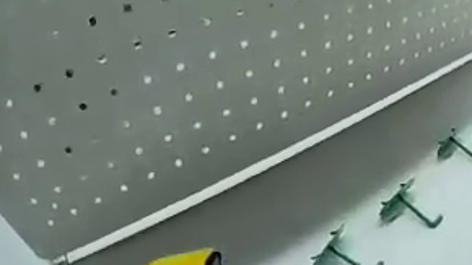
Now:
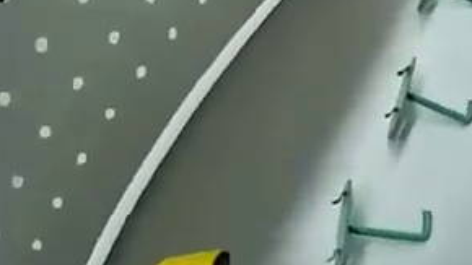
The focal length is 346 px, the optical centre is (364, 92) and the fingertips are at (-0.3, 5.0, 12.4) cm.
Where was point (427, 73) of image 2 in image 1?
[420, 193]
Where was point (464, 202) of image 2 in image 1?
out of view
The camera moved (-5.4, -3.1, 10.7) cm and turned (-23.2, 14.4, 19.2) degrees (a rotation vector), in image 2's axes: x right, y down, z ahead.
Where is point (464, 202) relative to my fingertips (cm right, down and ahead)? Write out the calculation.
Match in image 1: out of view, so can't triangulate
Estimated depth: about 15.5 cm
Right of the camera: about 4.8 cm
Down from the camera: about 5.3 cm
From the fingertips = (right, down, depth) - fingertips = (4.8, 5.3, 15.5) - (-0.3, 5.0, 12.4) = (5.1, 0.3, 3.1) cm
Would the fingertips close on that exact spot? no
